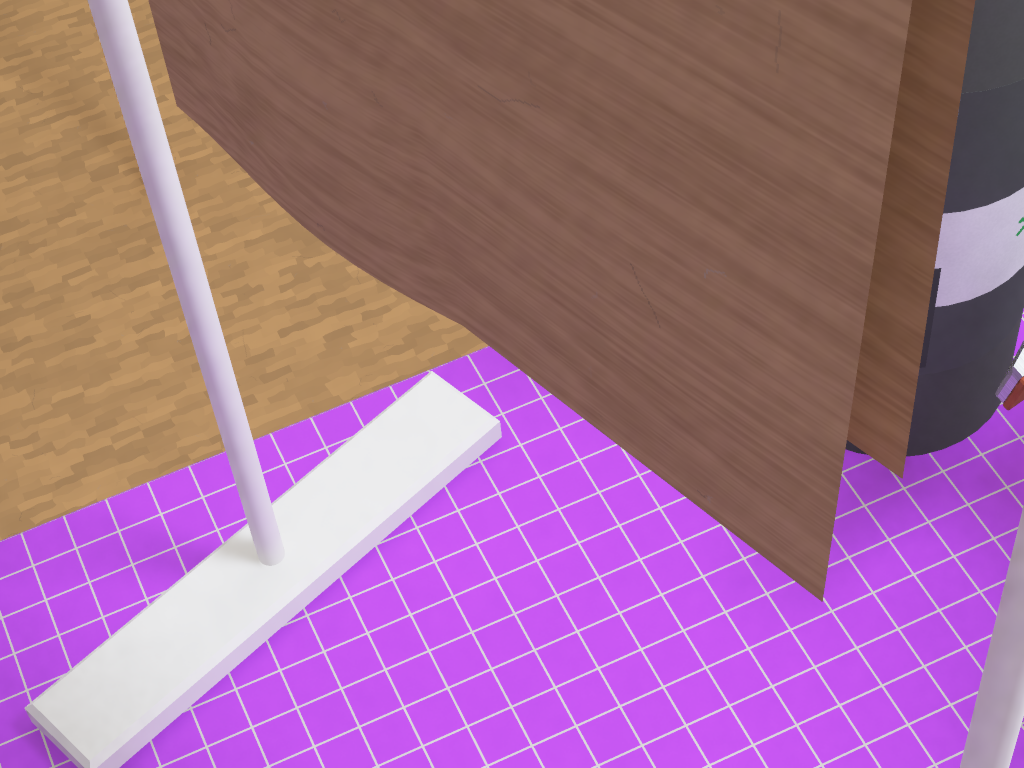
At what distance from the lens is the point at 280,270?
73.99 inches

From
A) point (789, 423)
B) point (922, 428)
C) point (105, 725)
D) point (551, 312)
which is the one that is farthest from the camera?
point (922, 428)

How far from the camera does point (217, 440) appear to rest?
1.757 metres

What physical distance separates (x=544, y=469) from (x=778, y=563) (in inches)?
11.10

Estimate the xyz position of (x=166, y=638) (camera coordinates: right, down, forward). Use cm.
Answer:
(-9.8, 7.2, 55.6)

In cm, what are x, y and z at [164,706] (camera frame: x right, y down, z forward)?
(-9.7, 9.0, 54.4)

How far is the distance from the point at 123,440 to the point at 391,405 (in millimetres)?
1203

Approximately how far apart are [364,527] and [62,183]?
1.476m

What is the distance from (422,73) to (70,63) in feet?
6.084

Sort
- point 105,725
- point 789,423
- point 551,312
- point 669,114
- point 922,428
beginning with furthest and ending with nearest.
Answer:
point 922,428 > point 105,725 > point 551,312 > point 789,423 > point 669,114

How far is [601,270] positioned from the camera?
30.4 centimetres

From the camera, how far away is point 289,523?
578 millimetres

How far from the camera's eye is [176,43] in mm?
377

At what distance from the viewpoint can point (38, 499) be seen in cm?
173.0

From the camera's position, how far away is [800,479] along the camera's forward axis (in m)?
0.298

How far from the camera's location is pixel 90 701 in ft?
1.787

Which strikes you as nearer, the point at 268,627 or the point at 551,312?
the point at 551,312

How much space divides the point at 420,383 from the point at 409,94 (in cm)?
29.4

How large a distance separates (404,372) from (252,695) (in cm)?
123.9

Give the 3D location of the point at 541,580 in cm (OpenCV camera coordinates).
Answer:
(0.9, 5.8, 57.4)

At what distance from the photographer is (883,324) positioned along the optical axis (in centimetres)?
28.9

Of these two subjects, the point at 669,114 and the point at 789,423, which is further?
the point at 789,423
